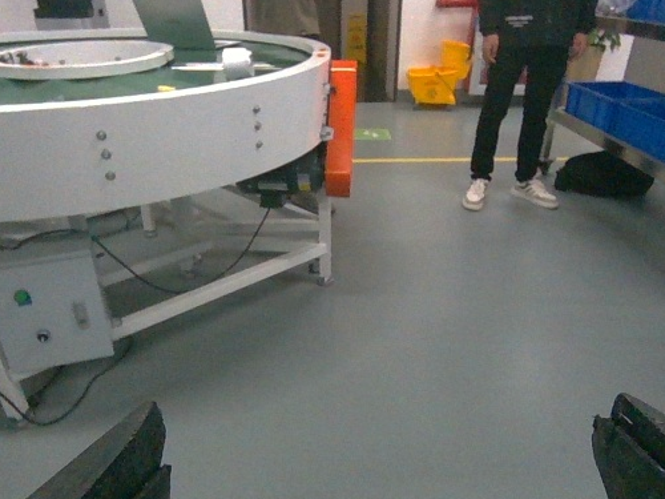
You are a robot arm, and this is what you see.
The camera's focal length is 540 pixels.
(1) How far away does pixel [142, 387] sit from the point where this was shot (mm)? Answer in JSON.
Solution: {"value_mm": 1587}
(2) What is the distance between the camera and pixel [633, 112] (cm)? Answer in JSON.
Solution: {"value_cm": 243.4}
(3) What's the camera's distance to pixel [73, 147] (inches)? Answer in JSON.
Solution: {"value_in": 45.5}
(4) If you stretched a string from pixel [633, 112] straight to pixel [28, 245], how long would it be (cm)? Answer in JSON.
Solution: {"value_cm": 244.7}
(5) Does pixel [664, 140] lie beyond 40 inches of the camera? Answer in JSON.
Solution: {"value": true}
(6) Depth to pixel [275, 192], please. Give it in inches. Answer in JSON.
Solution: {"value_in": 71.5}
